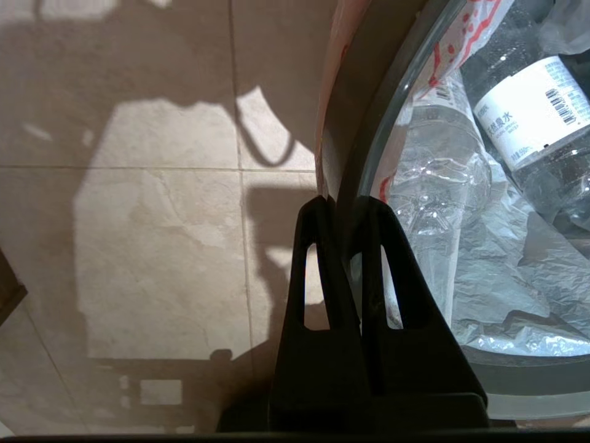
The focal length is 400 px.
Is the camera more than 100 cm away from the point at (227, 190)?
nope
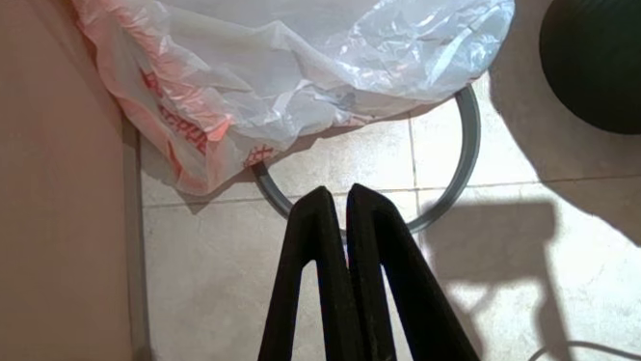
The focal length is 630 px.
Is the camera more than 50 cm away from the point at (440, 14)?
yep
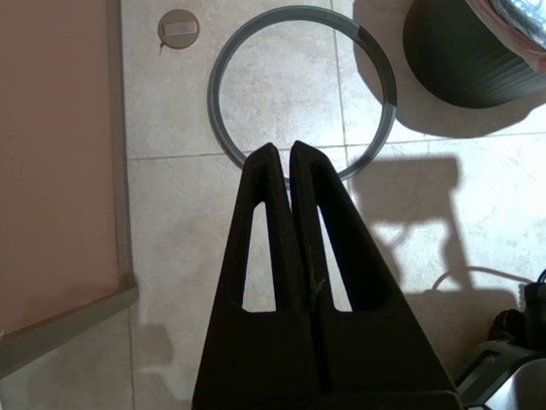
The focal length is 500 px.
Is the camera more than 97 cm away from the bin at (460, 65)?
nope
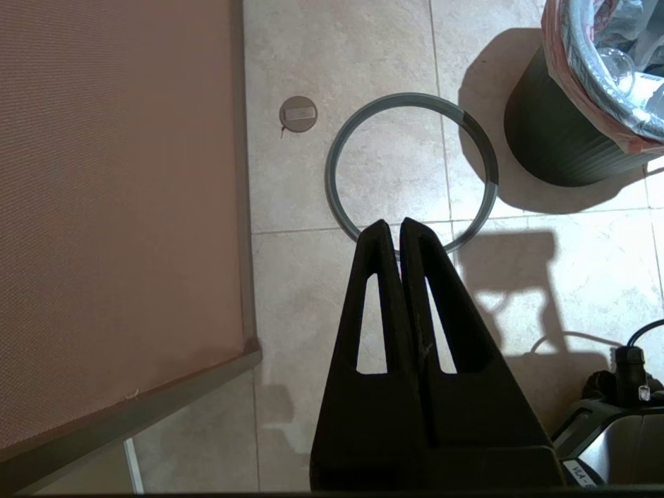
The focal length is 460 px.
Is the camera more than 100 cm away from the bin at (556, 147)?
nope
